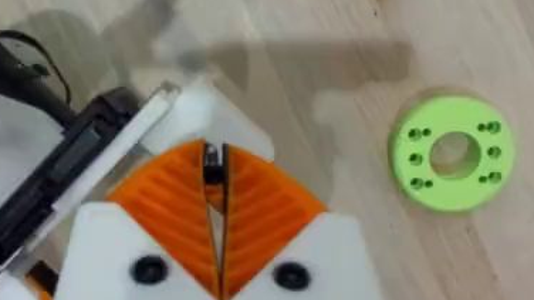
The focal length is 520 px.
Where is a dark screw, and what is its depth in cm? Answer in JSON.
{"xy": [293, 275], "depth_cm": 12.5}
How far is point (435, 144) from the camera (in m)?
0.409
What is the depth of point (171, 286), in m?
0.127
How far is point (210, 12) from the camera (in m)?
0.409
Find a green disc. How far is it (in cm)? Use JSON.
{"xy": [453, 188], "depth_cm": 39.6}
